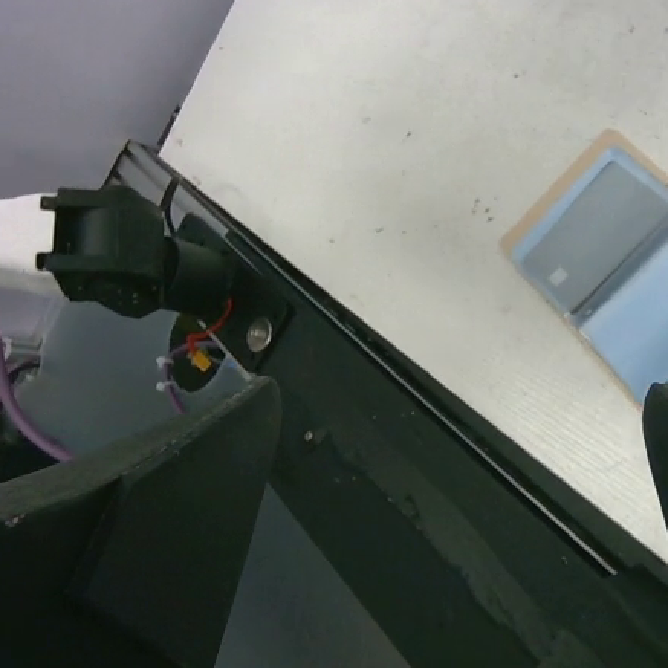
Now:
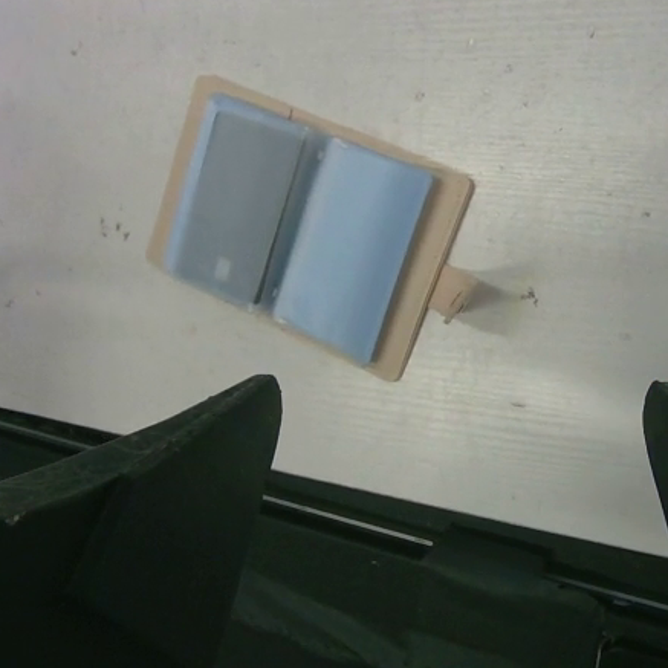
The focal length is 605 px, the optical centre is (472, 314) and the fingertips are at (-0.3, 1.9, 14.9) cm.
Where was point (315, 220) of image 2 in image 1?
[652, 273]
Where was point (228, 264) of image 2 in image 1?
[564, 275]
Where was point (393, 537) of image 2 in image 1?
[585, 551]
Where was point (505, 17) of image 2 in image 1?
out of view
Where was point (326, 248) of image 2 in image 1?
[651, 298]
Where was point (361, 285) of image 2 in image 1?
[667, 339]
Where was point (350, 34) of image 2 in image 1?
out of view
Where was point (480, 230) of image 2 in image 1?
out of view
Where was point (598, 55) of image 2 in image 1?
out of view
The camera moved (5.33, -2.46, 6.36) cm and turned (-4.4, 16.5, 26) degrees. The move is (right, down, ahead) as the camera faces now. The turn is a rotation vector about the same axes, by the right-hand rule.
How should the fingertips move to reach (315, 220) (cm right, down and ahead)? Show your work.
Match in image 1: (652, 273)
Lens distortion: small
Corrected for the turn = (652, 273) rotated by (4.4, -16.5, -26) degrees = (434, 195)
Shift in x = 434 - 315 = 119 px
Pixels from centre = 434 - 472 = -38 px
Depth = (focal length * move right - pixels from centre * move ahead) / shift = (605 * 5.33 - (-38) * 6.36) / 119 = (3224.65 - (-241.68)) / 119 = 3466.33 / 119 = 29.1 cm
Right of the camera = (x - centre x) * depth / focal length = (315 - 472) * 29.1 / 605 = -7.6 cm
Down from the camera = (y - centre y) * depth / focal length = (220 - 314) * 29.1 / 605 = -4.5 cm
From the fingertips = (right, down, depth) - fingertips = (-7.6, -4.5, 29.1) - (-0.3, 1.9, 14.9) = (-7.3, -6.4, 14.2) cm
Is that point where the fingertips would close? no
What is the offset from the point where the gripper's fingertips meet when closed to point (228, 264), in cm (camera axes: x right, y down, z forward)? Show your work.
Match in image 1: (564, 275)
Lens distortion: small
Corrected for the turn = (564, 275) rotated by (4.4, -16.5, -26) degrees = (357, 232)
Shift in x = 357 - 228 = 129 px
Pixels from centre = 357 - 472 = -115 px
Depth = (focal length * move right - pixels from centre * move ahead) / shift = (605 * 5.33 - (-115) * 6.36) / 129 = (3224.65 - (-731.4)) / 129 = 3956.05 / 129 = 30.7 cm
Right of the camera ~ -12.5 cm
Down from the camera ~ -2.6 cm
From the fingertips = (right, down, depth) - fingertips = (-12.5, -2.6, 30.7) - (-0.3, 1.9, 14.9) = (-12.2, -4.5, 15.8) cm
Is that point where the fingertips would close? no
